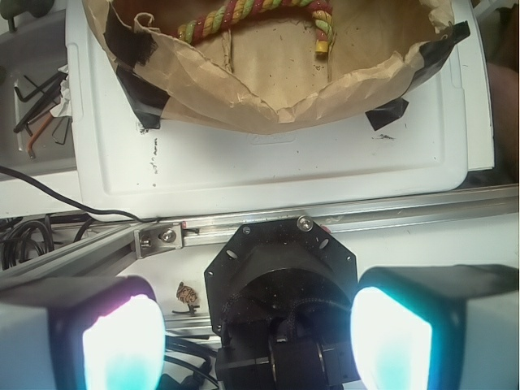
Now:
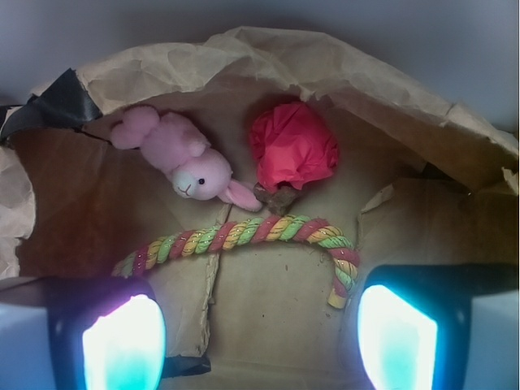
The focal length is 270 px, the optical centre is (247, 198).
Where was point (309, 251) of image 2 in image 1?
[295, 22]
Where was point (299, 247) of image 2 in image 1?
[287, 21]
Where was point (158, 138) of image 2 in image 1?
out of view
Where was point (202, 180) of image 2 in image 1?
out of view
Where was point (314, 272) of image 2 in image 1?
[302, 39]
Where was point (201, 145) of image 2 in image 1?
out of view
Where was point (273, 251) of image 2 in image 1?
[270, 28]
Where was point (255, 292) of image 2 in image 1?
[261, 59]
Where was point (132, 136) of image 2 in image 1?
out of view
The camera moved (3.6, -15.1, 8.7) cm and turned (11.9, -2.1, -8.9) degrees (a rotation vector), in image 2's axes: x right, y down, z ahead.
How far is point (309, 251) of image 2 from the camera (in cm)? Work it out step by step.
In image 1: (295, 22)
Lens distortion: too large to triangulate
Estimated depth ≈ 20.8 cm
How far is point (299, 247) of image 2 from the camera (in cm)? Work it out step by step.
In image 1: (287, 21)
Lens distortion: too large to triangulate
Estimated depth ≈ 21.0 cm
